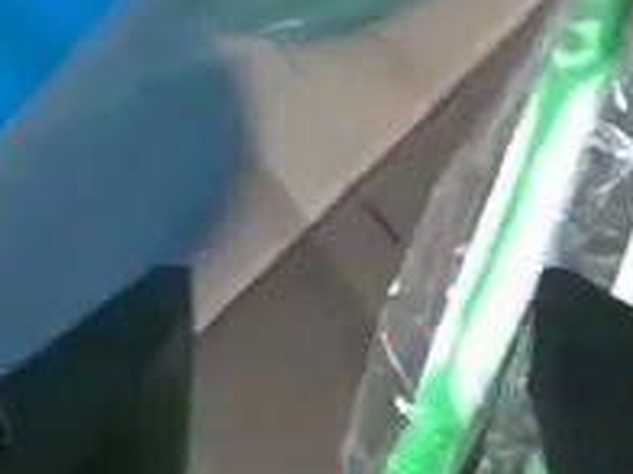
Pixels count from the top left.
Operator: depth of the green toothbrush near [534, 185]
Answer in inches. Answer in JSON.
Robot: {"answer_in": 6.8}
Operator: depth of the spot at [437, 8]
Answer in inches. Answer in JSON.
Robot: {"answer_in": 7.8}
Operator: depth of the spot at [266, 295]
Answer in inches. Answer in JSON.
Robot: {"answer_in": 8.1}
Operator: depth of the spot at [624, 172]
Answer in inches. Answer in JSON.
Robot: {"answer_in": 6.7}
Operator: depth of the spot at [321, 240]
Answer in inches. Answer in JSON.
Robot: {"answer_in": 8.0}
Operator: depth of the spot at [440, 295]
Answer in inches. Answer in JSON.
Robot: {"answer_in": 7.0}
Operator: Estimate depth: the spot at [66, 388]. Answer in inches. Answer in JSON.
Robot: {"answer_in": 3.0}
Operator: In three-dimensional space, how far apart are the green toothbrush near [534, 185] and the spot at [266, 295], in inches? Answer in JSON.
Robot: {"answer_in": 2.4}
